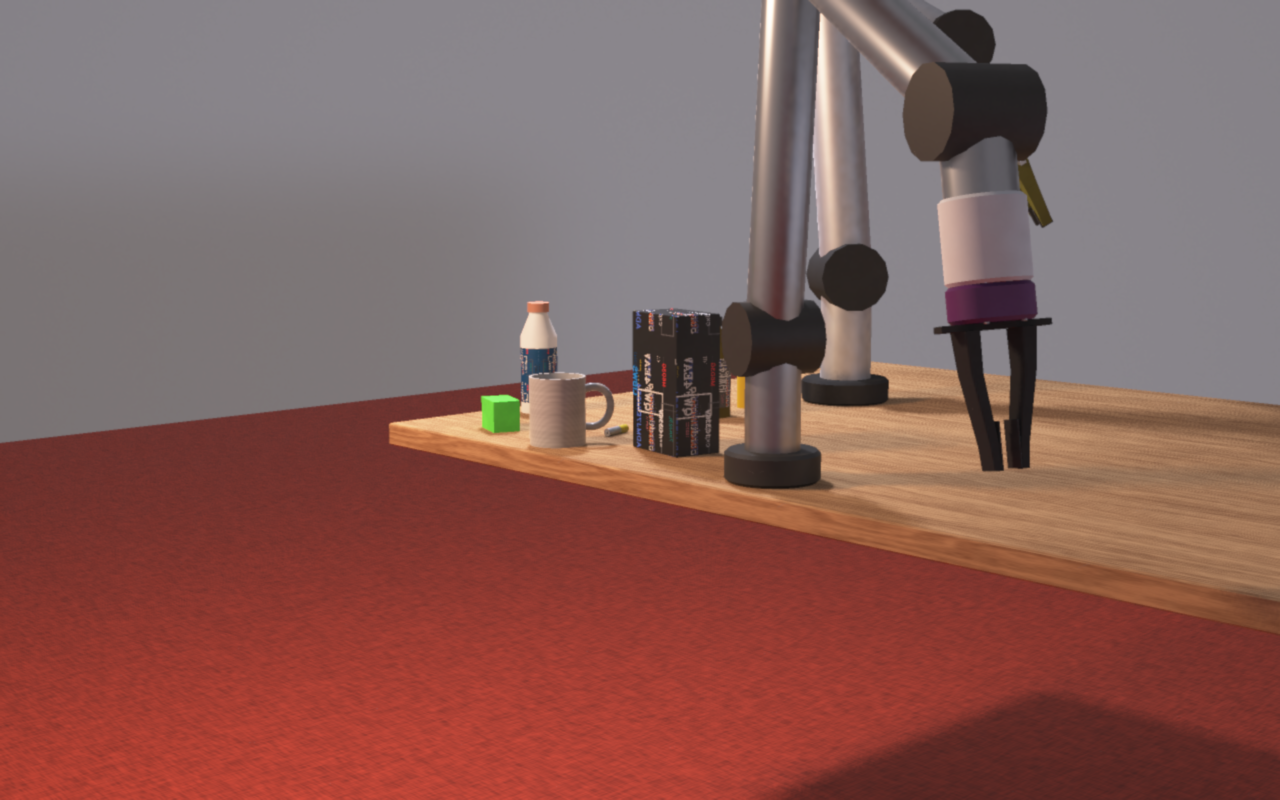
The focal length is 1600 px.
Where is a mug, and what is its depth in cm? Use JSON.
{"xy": [562, 409], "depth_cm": 195.8}
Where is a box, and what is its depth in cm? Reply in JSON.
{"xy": [676, 382], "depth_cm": 188.1}
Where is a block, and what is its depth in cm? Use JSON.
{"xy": [501, 414], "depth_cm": 208.1}
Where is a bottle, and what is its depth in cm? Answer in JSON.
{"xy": [537, 348], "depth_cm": 223.0}
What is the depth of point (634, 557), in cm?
428.6
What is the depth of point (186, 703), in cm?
311.8
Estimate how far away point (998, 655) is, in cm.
340.5
